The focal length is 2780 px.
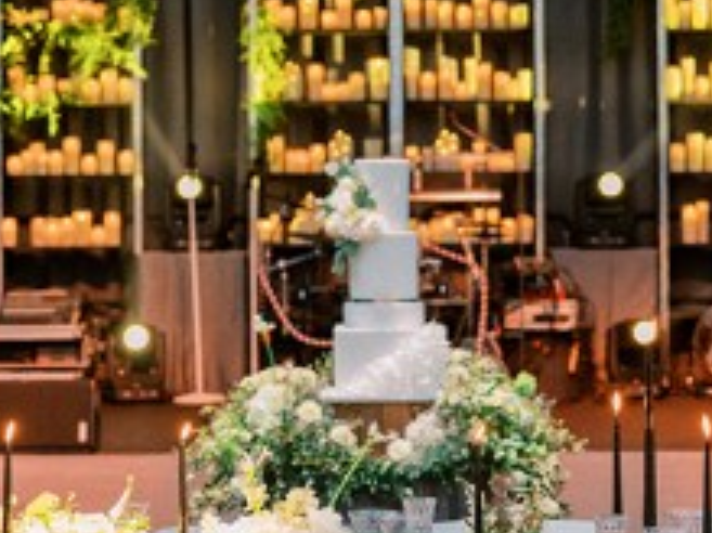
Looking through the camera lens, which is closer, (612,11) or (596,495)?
(596,495)

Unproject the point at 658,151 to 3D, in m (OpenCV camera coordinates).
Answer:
(1.48, -0.57, 13.61)

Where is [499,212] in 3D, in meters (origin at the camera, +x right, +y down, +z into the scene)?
(0.68, -0.26, 13.25)

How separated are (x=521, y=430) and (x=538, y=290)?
193 inches

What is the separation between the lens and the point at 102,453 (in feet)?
34.8

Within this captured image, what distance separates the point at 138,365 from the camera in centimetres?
1248

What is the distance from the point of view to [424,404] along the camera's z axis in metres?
8.14

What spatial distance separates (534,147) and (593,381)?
131cm

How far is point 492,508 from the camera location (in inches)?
198

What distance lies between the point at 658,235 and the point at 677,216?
17 centimetres

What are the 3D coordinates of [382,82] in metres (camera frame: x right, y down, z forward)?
(0.12, -0.88, 13.33)

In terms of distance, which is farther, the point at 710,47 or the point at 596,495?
the point at 710,47

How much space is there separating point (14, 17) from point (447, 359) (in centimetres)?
544

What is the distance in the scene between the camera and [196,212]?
1303cm

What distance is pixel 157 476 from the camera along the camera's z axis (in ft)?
34.0

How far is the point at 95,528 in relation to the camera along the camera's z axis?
4728 millimetres

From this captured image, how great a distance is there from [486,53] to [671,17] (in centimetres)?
96

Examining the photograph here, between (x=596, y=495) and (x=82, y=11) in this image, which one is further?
(x=82, y=11)

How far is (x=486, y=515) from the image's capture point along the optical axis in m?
4.90

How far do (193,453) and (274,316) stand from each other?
4835mm

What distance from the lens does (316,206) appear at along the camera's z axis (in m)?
8.31
